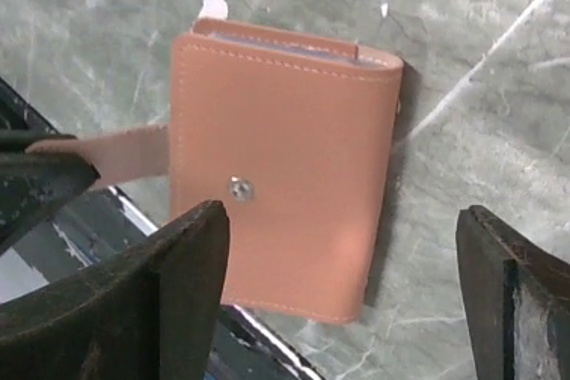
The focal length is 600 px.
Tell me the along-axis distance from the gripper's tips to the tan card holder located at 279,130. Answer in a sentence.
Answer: Along where the gripper points, the separation between its tips and the tan card holder located at 279,130 is 1.8 in.
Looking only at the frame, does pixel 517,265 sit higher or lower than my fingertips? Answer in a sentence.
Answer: In the frame, pixel 517,265 appears lower than the fingertips.
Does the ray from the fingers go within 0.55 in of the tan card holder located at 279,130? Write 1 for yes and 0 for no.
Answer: 0
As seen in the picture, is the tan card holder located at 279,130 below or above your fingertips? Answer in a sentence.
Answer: The tan card holder located at 279,130 appears above the fingertips in the picture.
